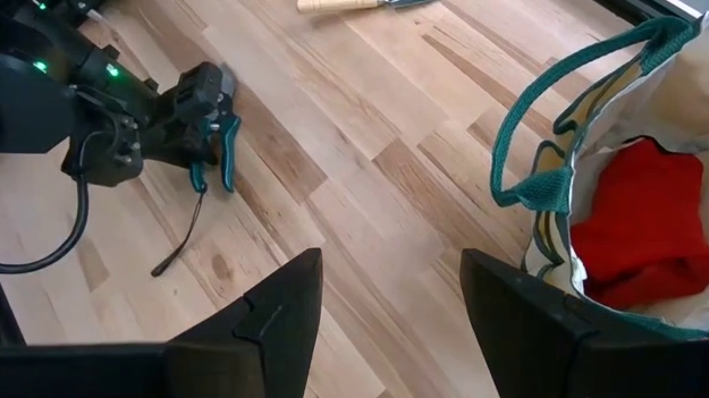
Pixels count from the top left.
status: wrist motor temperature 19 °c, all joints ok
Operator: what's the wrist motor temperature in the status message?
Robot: the wrist motor is at 19 °c.
Operator: The surface at <166, 140> or the red cloth at <640, 233>: which one is farther away from the camera?
Robot: the surface at <166, 140>
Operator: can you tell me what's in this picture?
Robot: a wooden surface seen past two black gripper fingers, with another robot arm at a teal-handled hand tool on the left, part of a wooden-handled tool at the top, and an open bag with red fabric inside on the right.
Operator: Estimate how far from the lens the surface at <656, 59> is. I need it in cm. Roughly is fine.
Robot: about 19 cm
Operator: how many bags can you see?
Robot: just one
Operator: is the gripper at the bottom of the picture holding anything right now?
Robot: no, nothing
Operator: At what distance from the camera does the surface at <368, 180> appear, in cm? Roughly is fine.
Robot: about 39 cm
Operator: Does the surface at <673, 95> or the surface at <107, 144> sit farther from the camera?
Robot: the surface at <107, 144>
